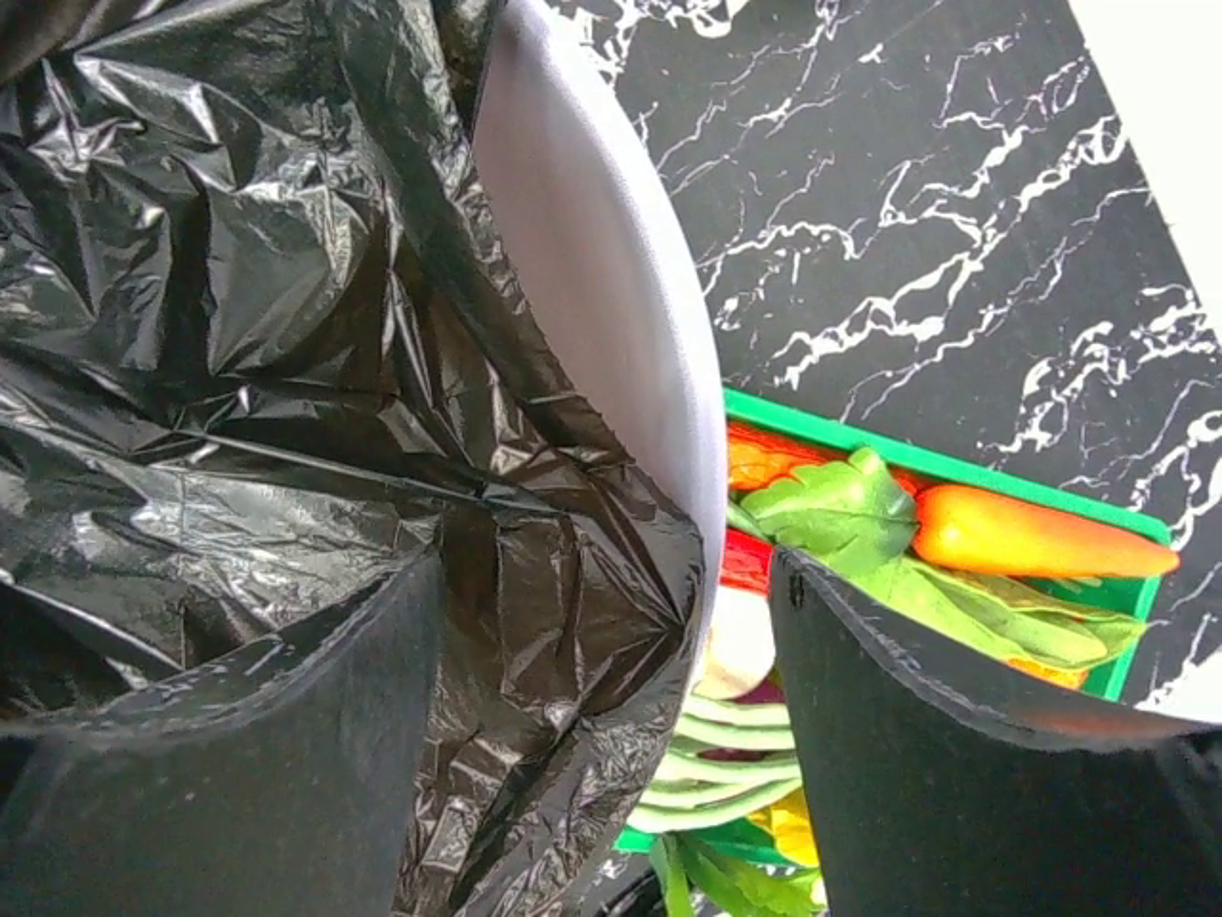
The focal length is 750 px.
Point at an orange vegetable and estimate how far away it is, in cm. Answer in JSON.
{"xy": [760, 457], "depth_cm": 38.5}
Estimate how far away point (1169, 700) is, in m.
0.559
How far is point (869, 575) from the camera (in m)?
0.393
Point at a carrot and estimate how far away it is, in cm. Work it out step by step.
Pixel: (974, 530)
Edge pixels: (1039, 576), (1050, 509)
Size in pixels = sqrt((1050 - 1039)^2 + (576 - 509)^2) = 68 px
True size: about 3.9 cm
Depth = focal length * true size / size in pixels = 750 * 3.9 / 68 = 43.0 cm
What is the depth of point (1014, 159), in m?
0.456
